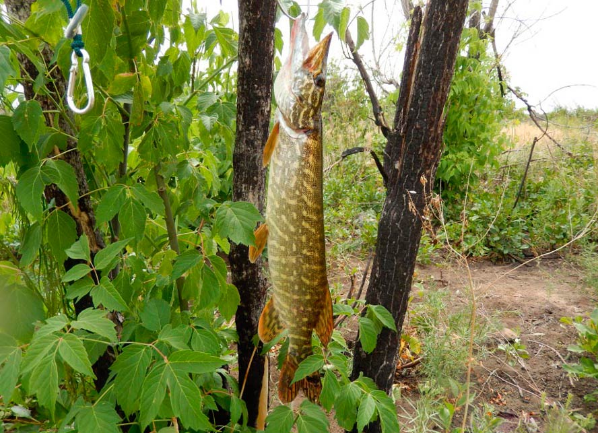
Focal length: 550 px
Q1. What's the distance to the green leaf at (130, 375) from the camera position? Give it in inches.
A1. About 28.7 in.

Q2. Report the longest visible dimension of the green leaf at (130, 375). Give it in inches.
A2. About 3.6 in.

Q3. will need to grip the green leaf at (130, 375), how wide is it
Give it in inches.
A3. About 1.8 in.

